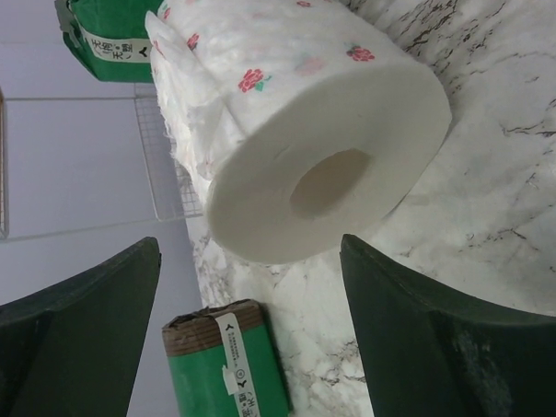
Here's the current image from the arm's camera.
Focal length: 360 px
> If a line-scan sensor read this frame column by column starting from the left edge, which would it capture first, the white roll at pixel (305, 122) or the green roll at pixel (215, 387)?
The green roll
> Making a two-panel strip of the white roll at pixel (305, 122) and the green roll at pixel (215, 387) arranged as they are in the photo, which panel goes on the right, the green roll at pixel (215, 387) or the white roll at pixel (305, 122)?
The white roll
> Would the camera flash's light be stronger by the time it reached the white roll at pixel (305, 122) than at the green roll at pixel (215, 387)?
Yes
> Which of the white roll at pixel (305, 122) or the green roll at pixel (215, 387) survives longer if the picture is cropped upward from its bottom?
The white roll
